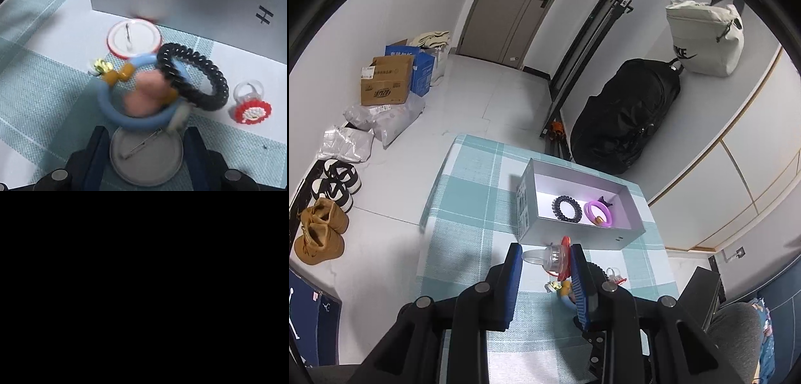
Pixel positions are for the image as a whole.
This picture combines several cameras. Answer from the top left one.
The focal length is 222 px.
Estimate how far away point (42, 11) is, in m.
0.19
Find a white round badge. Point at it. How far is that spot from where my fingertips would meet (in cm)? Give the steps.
Where the fingertips would meet: pixel (148, 136), depth ~ 12.9 cm
White round badge: pixel (133, 38), depth ~ 16.8 cm
Ahead = object depth - fingertip depth = 16.8 - 12.9 = 3.9 cm
Right of the fingertips ~ -1.2 cm
Down from the fingertips ~ -6.5 cm
Distance = sqrt(ahead**2 + right**2 + down**2) = sqrt(3.9**2 + (-1.2)**2 + (-6.5)**2) = 7.7 cm
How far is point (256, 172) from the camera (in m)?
0.11
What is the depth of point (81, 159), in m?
0.09
